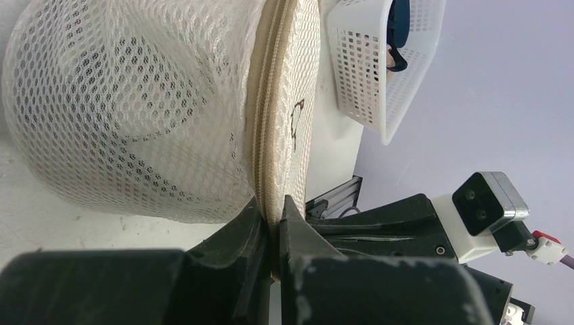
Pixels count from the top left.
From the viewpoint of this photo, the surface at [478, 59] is sixty-two centimetres away.
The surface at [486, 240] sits twenty-three centimetres from the camera.
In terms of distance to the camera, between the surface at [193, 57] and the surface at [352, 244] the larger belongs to the surface at [352, 244].
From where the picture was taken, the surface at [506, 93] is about sixty centimetres away.
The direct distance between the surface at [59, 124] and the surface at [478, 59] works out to seventy-four centimetres.
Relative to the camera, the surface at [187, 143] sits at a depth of fourteen centimetres.
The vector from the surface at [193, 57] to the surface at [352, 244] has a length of eighteen centimetres.
